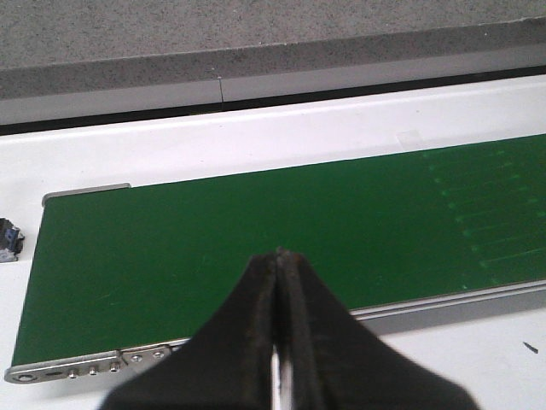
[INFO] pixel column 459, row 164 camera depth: 417 millimeters
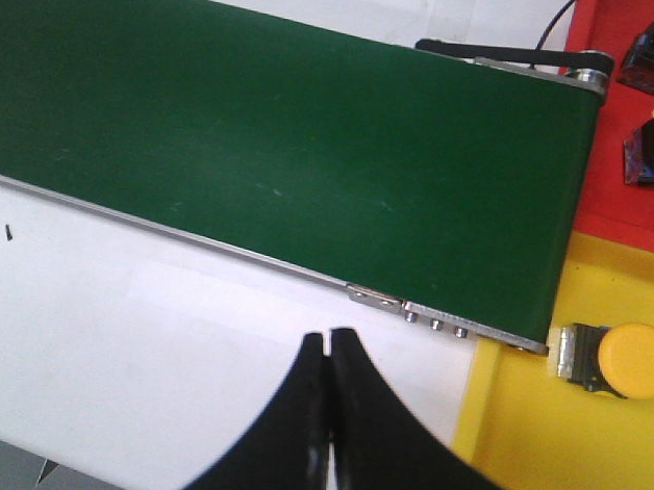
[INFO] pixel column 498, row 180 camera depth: 288 millimeters
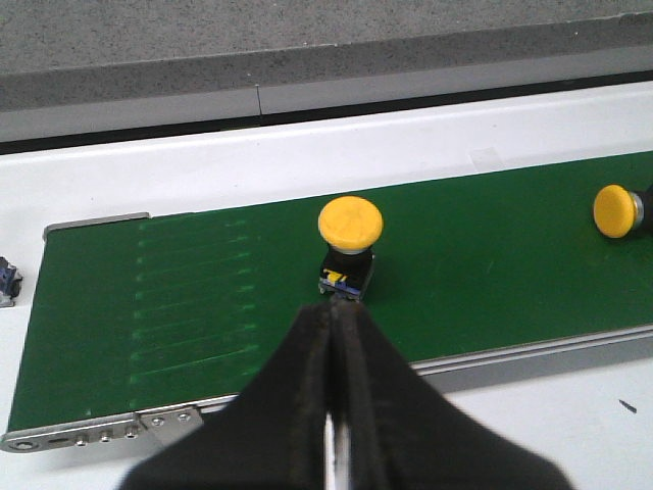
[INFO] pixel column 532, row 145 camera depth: 543 millimeters
